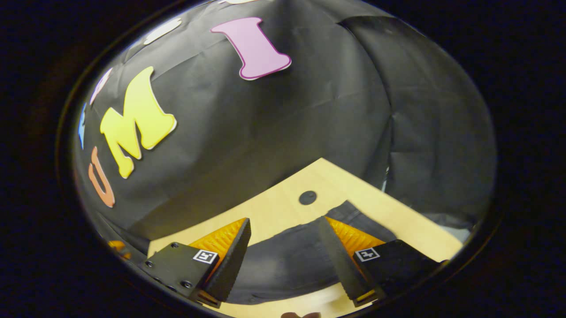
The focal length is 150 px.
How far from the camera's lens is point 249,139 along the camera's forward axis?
38.5 cm

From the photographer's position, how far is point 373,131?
0.494m

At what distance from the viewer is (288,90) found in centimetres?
36.9

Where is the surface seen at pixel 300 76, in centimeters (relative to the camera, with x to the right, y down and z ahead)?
(5.2, -30.2, 36.2)

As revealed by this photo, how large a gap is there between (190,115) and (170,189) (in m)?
0.276

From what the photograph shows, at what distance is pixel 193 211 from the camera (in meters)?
0.413

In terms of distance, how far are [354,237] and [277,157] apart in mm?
374

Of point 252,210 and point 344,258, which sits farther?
point 252,210

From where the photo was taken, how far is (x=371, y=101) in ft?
1.449

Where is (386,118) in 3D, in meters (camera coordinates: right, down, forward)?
(0.460, -0.222, 0.482)

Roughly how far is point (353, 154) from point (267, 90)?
41.4 centimetres

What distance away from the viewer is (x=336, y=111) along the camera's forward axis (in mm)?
446

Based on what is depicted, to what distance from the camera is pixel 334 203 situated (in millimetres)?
313

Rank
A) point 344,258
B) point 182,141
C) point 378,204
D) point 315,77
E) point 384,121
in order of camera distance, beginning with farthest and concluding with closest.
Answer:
point 384,121 → point 315,77 → point 182,141 → point 378,204 → point 344,258

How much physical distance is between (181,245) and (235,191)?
0.390 meters

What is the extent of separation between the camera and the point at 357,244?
0.262ft

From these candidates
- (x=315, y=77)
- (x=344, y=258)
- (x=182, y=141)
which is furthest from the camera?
(x=315, y=77)

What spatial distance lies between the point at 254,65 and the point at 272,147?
0.939 ft

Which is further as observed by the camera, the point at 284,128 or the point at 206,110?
the point at 284,128

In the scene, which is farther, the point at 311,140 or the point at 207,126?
the point at 311,140

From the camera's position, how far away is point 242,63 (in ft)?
0.935

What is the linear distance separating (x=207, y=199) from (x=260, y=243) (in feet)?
0.817

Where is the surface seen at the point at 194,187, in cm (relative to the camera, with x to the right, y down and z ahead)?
(-28.1, 9.1, 37.4)
